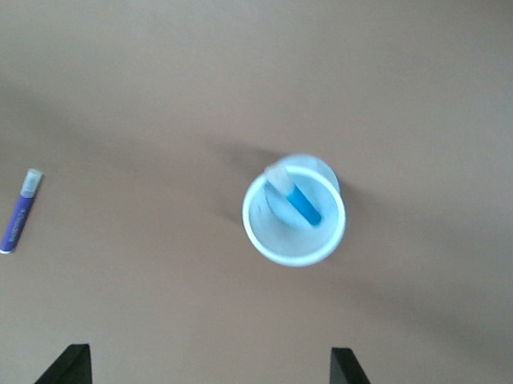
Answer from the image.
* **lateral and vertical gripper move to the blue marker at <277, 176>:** 4.3 cm to the right; 6.6 cm up
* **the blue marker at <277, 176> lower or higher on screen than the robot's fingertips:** higher
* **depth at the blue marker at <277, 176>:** 34.4 cm
